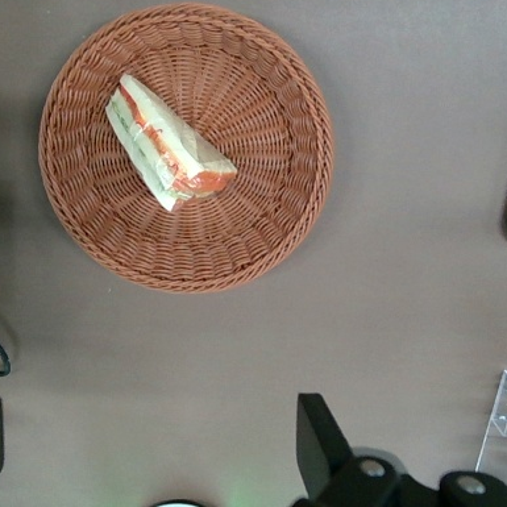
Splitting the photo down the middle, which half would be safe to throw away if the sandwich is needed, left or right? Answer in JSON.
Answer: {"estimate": "right"}
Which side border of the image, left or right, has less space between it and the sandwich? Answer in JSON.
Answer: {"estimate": "left"}
